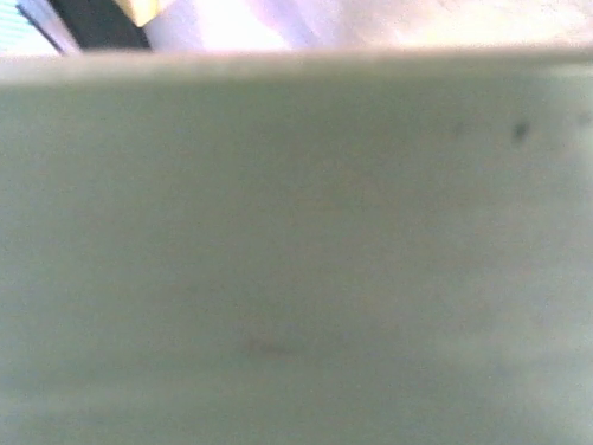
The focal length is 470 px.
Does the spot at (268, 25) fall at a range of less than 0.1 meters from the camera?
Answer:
no
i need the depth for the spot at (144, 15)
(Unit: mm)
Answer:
The spot at (144, 15) sits about 257 millimeters away.
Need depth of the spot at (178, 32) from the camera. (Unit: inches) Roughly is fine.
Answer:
Close to 10 inches.
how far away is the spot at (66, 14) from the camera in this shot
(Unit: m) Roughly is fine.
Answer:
Estimated at 0.27 meters.
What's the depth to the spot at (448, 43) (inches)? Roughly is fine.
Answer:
4 inches from the camera.
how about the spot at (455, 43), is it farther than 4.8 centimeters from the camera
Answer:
yes
